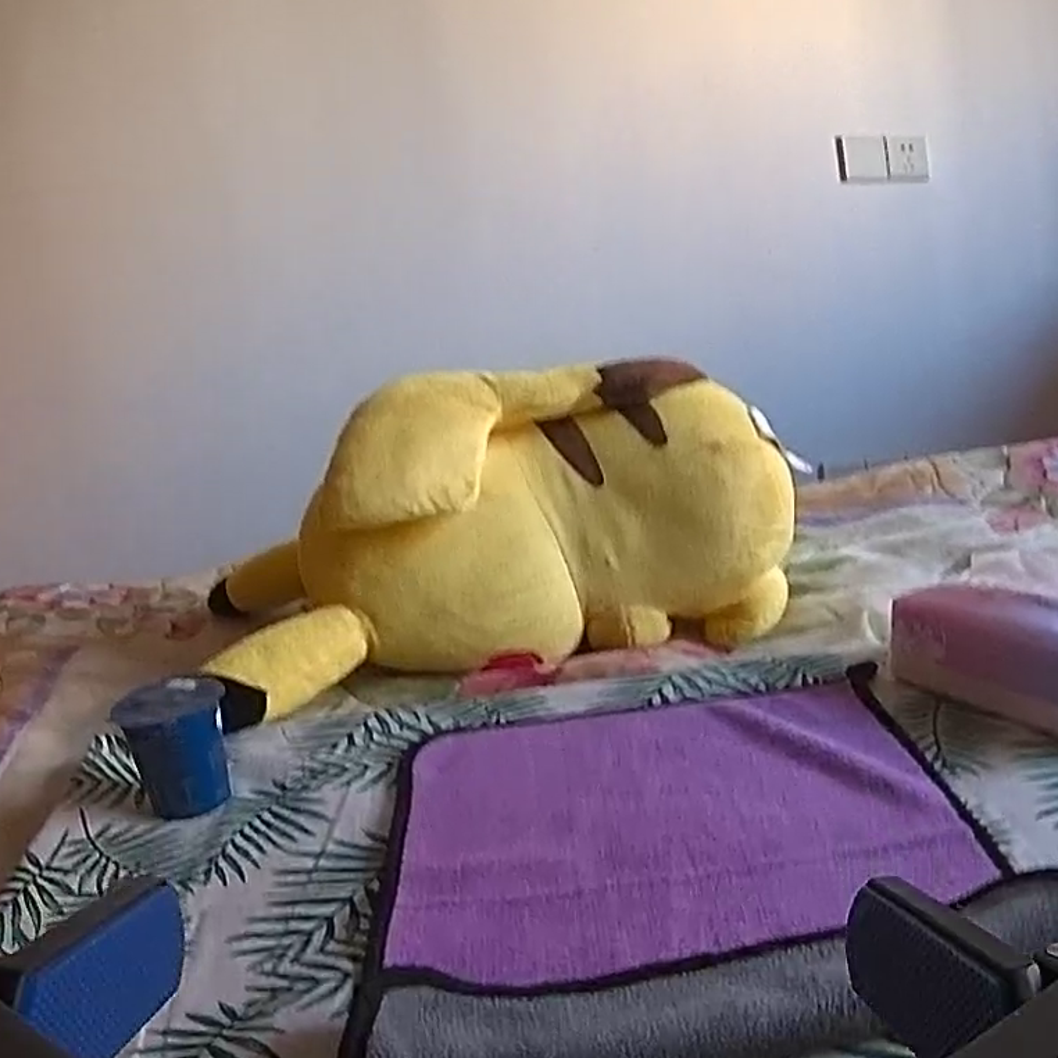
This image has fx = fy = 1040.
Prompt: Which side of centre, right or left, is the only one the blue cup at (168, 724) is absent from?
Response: Right

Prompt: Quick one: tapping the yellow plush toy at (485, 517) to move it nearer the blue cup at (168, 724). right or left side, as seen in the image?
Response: Right

